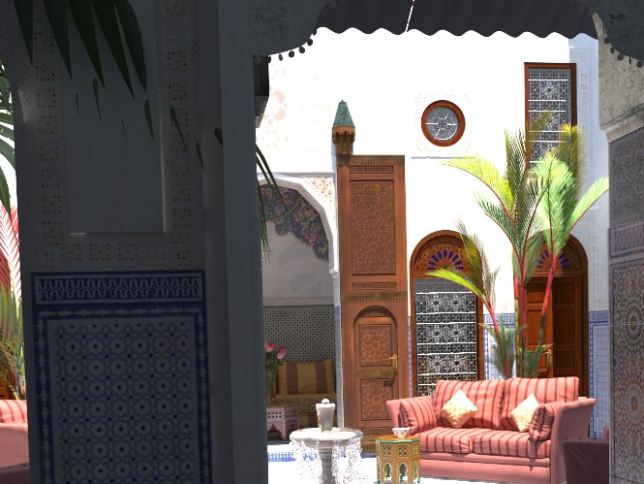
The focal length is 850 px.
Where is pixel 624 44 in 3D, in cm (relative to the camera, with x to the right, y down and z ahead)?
(79, -51, 237)

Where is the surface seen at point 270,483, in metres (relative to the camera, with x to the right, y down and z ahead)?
(-0.36, 1.70, 5.83)

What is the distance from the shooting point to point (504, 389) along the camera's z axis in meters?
6.12

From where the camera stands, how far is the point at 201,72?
2.49 metres

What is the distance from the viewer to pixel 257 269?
214 cm

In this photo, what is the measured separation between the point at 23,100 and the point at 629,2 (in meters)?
1.63

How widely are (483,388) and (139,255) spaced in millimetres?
4287

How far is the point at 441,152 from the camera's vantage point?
743 cm

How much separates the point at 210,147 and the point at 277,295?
22.9ft

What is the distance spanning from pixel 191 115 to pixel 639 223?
1.29 metres

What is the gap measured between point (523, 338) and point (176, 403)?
460 centimetres

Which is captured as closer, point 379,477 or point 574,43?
point 379,477

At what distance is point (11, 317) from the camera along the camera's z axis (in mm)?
5618

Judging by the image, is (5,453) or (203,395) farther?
(5,453)

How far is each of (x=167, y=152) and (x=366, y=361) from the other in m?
4.86

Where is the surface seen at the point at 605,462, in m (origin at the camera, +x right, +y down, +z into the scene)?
(1.17, 0.90, 3.41)

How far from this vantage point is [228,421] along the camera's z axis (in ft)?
7.79

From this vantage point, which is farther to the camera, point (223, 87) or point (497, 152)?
point (497, 152)

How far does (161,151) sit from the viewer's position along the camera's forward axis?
7.96ft

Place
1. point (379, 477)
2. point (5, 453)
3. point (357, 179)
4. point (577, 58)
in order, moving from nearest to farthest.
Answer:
point (5, 453)
point (379, 477)
point (357, 179)
point (577, 58)

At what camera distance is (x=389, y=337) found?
7128 mm

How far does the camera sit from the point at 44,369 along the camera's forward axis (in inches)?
90.7

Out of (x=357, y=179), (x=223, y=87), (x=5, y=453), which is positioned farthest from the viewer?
(x=357, y=179)
